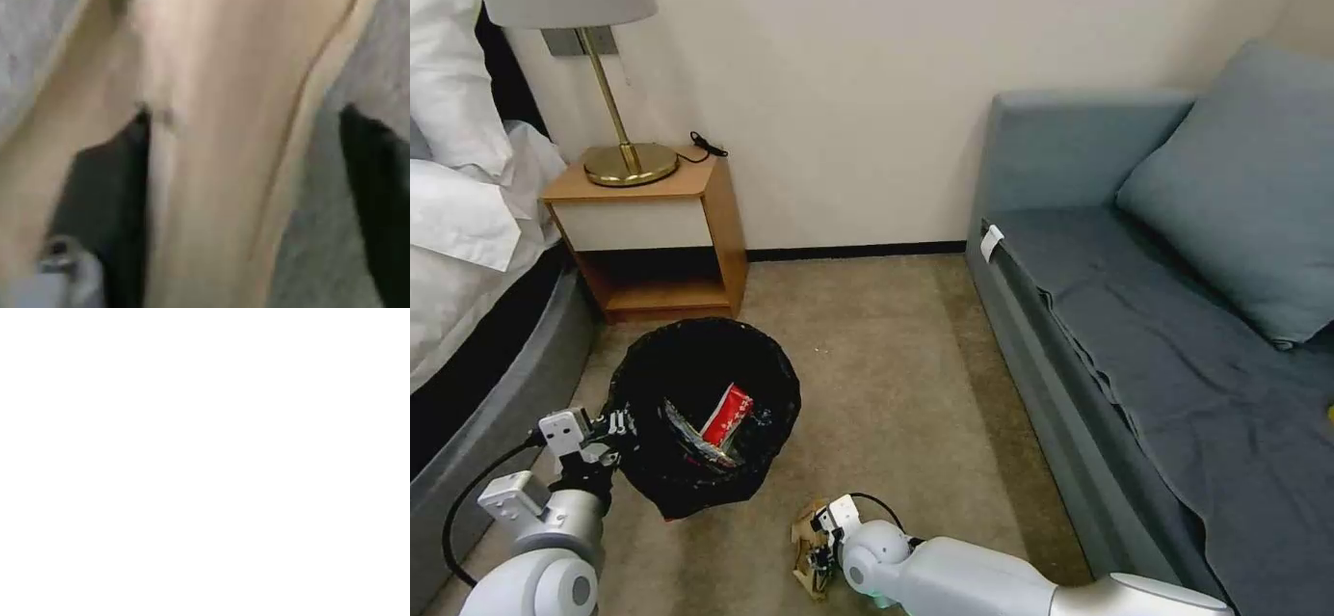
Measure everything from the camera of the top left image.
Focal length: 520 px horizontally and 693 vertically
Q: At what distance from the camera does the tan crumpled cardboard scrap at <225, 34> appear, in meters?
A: 0.122
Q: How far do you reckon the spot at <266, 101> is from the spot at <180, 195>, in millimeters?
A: 26
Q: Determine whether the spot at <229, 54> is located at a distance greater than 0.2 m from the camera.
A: no
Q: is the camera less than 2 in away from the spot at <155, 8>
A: no
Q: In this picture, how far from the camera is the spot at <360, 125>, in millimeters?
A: 122
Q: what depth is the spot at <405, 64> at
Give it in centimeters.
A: 13.6
